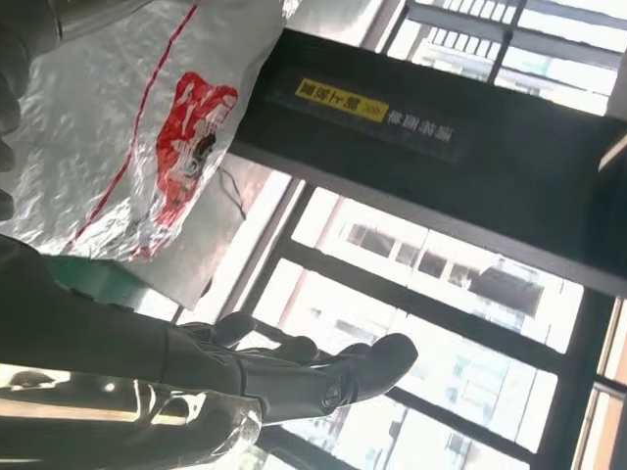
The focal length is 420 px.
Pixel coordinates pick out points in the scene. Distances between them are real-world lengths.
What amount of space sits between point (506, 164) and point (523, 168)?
0.043 feet

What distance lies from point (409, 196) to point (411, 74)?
0.123m

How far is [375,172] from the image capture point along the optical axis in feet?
1.203

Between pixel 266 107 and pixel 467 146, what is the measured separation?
0.618ft

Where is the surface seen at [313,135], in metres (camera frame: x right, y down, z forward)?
(0.000, -0.091, 0.390)

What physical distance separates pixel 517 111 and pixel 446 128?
61 mm

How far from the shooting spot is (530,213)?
0.333 metres

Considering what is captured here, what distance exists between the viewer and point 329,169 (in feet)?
1.233

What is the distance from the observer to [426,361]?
7.738 feet

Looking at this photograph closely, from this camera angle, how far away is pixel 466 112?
1.216ft

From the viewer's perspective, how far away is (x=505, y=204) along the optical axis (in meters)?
0.338

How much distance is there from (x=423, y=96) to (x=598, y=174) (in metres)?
0.154

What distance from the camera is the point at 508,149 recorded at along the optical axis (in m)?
0.352

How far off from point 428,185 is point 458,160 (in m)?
0.033

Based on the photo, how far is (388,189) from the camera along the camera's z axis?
0.359m

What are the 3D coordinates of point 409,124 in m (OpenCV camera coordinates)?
(0.085, -0.097, 0.376)

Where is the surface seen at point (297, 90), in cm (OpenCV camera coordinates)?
(-1.6, -14.0, 40.9)

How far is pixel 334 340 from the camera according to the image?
248.9cm
